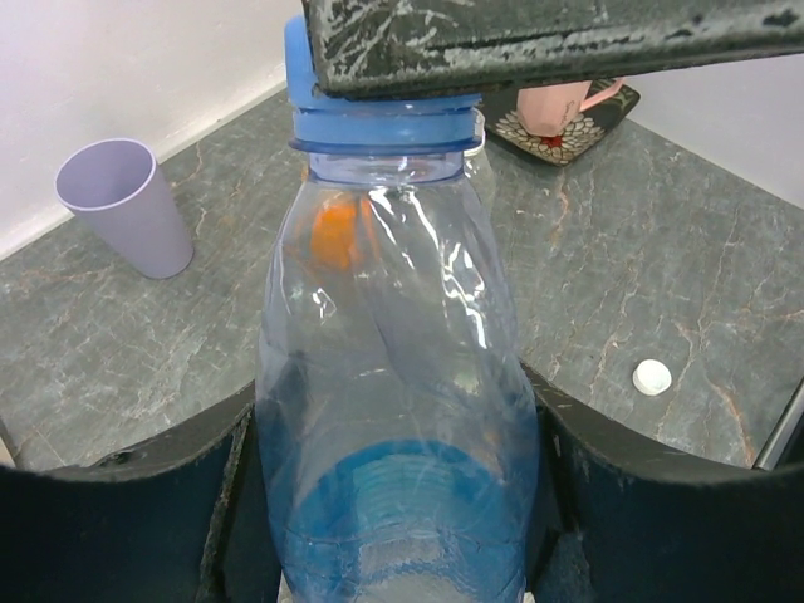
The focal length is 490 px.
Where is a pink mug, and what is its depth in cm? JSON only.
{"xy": [548, 107], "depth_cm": 57.2}
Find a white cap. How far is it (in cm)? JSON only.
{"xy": [651, 376], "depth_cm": 45.5}
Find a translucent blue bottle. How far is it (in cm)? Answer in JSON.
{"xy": [397, 426], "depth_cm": 8.5}
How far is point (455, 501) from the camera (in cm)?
8.6
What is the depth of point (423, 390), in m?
0.09
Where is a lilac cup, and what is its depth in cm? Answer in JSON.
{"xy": [113, 185], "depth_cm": 47.7}
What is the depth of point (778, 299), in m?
0.51
